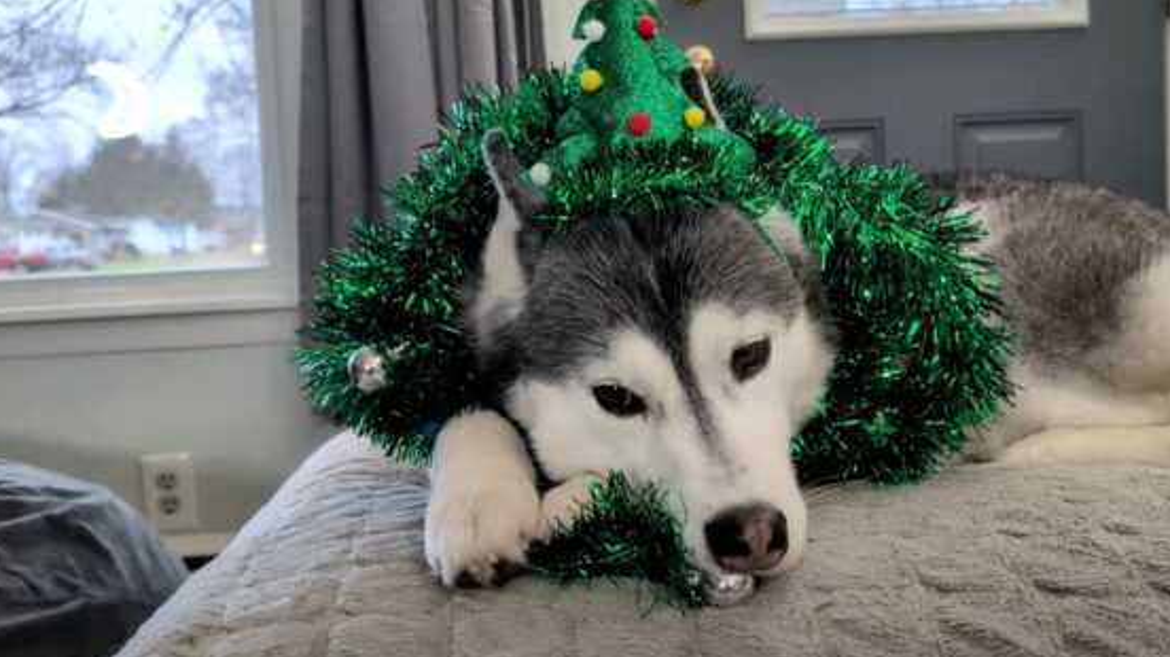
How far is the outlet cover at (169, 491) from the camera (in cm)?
260.2
